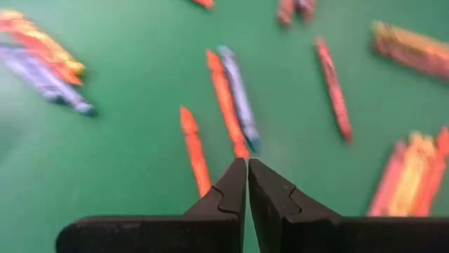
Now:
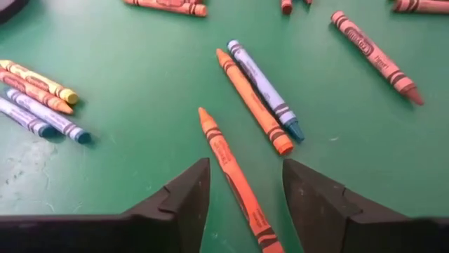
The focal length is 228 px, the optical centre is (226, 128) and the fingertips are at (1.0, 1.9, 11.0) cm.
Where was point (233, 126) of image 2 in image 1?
[208, 127]
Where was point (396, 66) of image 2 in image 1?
[344, 106]
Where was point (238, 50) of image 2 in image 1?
[228, 59]
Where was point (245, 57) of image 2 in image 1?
[232, 68]
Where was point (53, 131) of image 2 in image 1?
[63, 101]
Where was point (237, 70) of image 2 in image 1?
[221, 79]
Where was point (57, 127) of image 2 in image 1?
[67, 98]
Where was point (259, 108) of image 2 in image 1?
[231, 120]
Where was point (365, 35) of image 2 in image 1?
[333, 69]
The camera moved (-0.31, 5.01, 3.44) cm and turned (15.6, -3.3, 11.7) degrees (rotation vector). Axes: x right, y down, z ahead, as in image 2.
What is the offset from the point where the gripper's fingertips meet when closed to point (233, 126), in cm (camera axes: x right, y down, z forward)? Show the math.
Same point in image 1: (208, 127)
Lens distortion: small
With the camera's turn undone = (208, 127) rotated by (-15.6, 3.3, -11.7) degrees = (227, 193)
Parallax in y = 193 − 126 = 67 px
Pixels from centre = 193 − 128 = 65 px
Depth = (focal length × move down − pixels from centre × move ahead) / parallax = (228 × 5.01 − 65 × 3.44) / 67 = (1142.28 − 223.6) / 67 = 918.68 / 67 = 13.7 cm
Right of the camera = (x − centre x) × depth / focal length = (233 − 226) × 13.7 / 228 = 0.4 cm
Down from the camera = (y − centre y) × depth / focal length = (126 − 128) × 13.7 / 228 = -0.1 cm
From the fingertips = (right, down, depth) − fingertips = (0.4, -0.1, 13.7) − (1.0, 1.9, 11.0) = (-0.6, -2.0, 2.7) cm
Between the fingers? no
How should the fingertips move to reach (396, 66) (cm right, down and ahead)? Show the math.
Same point in image 1: (344, 106)
Lens distortion: small
With the camera's turn undone = (344, 106) rotated by (-15.6, 3.3, -11.7) degrees = (360, 143)
Parallax in y = 143 − 66 = 77 px
Pixels from centre = 143 − 128 = 15 px
Depth = (focal length × move down − pixels from centre × move ahead) / parallax = (228 × 5.01 − 15 × 3.44) / 77 = (1142.28 − 51.6) / 77 = 1090.68 / 77 = 14.2 cm
Right of the camera = (x − centre x) × depth / focal length = (396 − 226) × 14.2 / 228 = 10.6 cm
Down from the camera = (y − centre y) × depth / focal length = (66 − 128) × 14.2 / 228 = -3.9 cm
From the fingertips = (right, down, depth) − fingertips = (10.6, -3.9, 14.2) − (1.0, 1.9, 11.0) = (9.6, -5.8, 3.2) cm
Between the fingers? no
